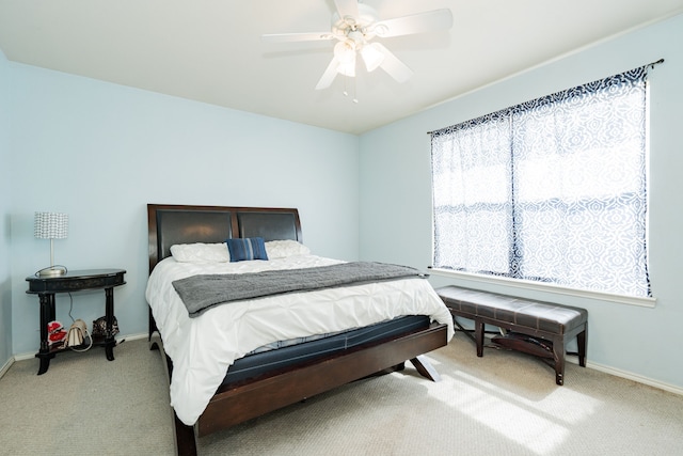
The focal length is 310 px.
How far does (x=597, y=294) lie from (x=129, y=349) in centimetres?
423

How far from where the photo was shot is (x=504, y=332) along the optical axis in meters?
2.99

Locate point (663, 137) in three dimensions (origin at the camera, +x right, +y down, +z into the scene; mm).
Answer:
(2323, -655, 2223)

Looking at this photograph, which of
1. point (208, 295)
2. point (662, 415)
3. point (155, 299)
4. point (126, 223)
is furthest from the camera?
point (126, 223)

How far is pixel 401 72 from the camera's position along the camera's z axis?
2.21m

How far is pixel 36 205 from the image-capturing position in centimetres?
284

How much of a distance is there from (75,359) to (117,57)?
2.69 m

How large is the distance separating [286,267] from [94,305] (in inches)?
79.9

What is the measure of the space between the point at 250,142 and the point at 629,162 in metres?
3.84

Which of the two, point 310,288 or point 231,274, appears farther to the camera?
point 231,274

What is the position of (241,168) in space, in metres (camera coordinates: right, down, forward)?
(-1.29, -0.77, 3.96)

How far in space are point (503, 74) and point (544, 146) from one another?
84 centimetres

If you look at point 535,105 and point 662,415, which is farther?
point 535,105

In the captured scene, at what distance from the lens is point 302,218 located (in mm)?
4523

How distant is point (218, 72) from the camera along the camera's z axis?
293cm

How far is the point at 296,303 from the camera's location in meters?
1.70

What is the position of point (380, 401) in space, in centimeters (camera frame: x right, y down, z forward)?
(26, 117, 208)

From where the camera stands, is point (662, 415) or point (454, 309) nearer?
point (662, 415)

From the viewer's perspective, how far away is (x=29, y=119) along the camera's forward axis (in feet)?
9.21

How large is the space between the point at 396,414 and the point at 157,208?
10.1ft

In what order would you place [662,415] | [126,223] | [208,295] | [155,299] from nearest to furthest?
[208,295], [662,415], [155,299], [126,223]

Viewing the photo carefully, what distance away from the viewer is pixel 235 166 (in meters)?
3.91

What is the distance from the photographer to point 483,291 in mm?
3268
